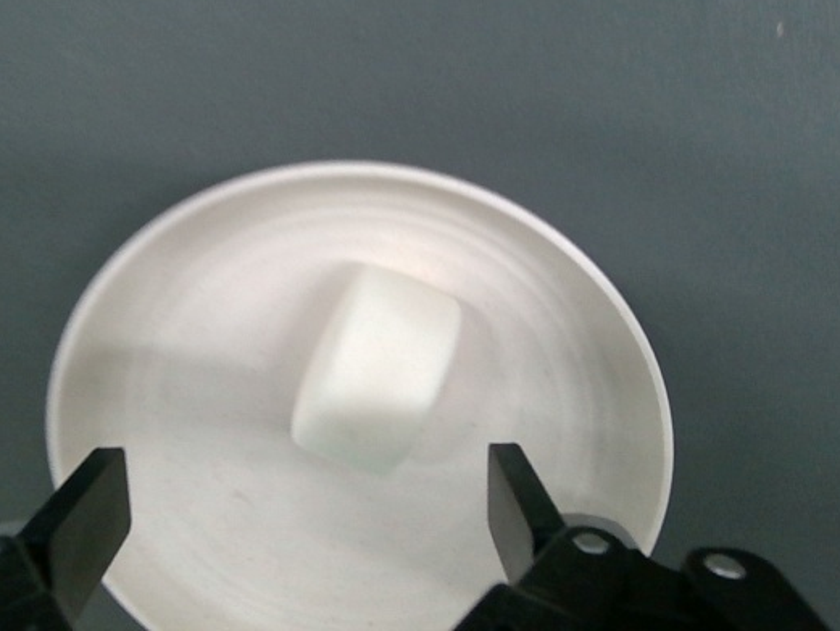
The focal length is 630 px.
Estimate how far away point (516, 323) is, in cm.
20.3
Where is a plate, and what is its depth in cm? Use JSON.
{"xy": [257, 534], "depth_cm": 23.0}
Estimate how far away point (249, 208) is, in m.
0.19
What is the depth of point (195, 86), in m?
0.20
